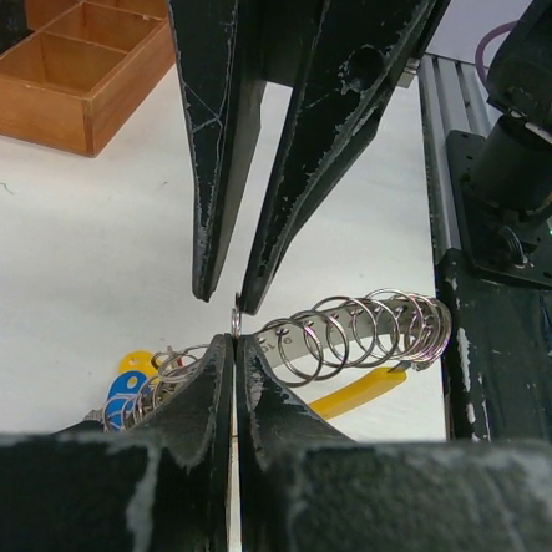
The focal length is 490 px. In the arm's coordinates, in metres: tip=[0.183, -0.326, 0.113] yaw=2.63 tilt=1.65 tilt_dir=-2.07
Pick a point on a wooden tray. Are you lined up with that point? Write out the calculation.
Wooden tray: pixel (115, 55)
Going straight down, the gripper lands at: (215, 480)
Offset right in the image: about -0.098 m
Offset up in the image: about 0.327 m
Image right, in the arm's axes = (cos(yaw), sin(yaw)) = (cos(2.63), sin(2.63)) = (-0.872, 0.490)
Image up, in the arm's axes = (-sin(yaw), cos(yaw)) = (-0.490, -0.872)
Move = offset right * image right + offset up * image up = -0.098 * (-0.872, 0.490) + 0.327 * (-0.490, -0.872) = (-0.075, -0.333) m
Target = tip + move = (0.183, -0.326) + (-0.075, -0.333) = (0.108, -0.659) m
Distance to move = sqrt((-0.075)^2 + (-0.333)^2) = 0.341 m
Lined up (within 0.02 m)? 0.341 >= 0.02, so no
